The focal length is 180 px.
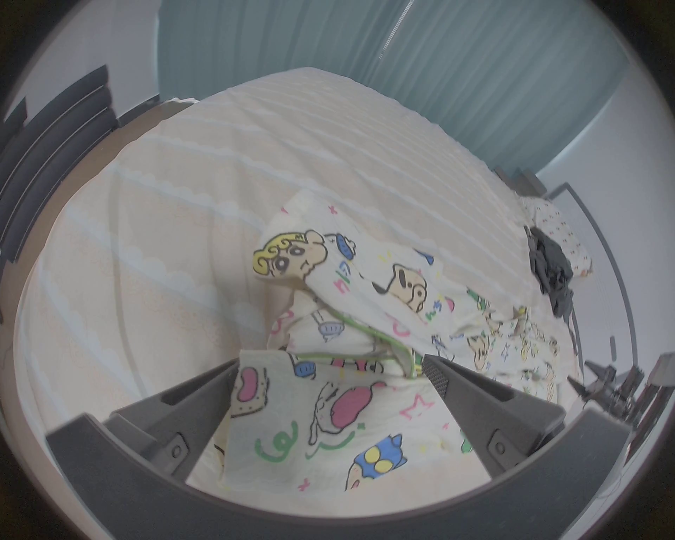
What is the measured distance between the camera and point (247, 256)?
137mm

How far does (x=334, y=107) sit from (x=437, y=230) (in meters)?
0.396

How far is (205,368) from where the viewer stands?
92 mm

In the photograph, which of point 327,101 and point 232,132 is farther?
point 327,101

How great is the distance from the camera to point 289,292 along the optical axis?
13.7cm

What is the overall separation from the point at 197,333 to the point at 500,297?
0.405 meters

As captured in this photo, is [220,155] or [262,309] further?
[220,155]

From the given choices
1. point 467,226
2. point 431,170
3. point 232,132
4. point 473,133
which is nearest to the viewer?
point 232,132

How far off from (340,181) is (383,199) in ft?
0.206

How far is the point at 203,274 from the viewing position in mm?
118

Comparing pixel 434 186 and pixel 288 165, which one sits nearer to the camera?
pixel 288 165

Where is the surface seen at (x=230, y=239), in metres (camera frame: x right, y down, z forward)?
(-0.088, -0.026, 0.138)

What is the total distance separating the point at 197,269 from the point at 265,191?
0.103 metres

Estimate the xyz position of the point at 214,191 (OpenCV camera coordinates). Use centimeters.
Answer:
(-12.0, -7.8, 15.2)

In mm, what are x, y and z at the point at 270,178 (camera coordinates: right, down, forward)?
(-72, -101, 182)

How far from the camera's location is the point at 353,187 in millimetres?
221

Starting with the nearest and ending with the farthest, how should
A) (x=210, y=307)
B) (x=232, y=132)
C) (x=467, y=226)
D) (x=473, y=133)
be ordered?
(x=210, y=307)
(x=232, y=132)
(x=467, y=226)
(x=473, y=133)

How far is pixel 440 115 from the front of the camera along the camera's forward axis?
0.919 m

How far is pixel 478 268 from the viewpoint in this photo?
25.4 cm

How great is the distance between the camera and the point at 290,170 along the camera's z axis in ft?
0.648

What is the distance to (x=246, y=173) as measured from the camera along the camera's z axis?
174 millimetres

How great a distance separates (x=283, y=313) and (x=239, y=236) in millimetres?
75

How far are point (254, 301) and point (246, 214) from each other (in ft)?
0.270
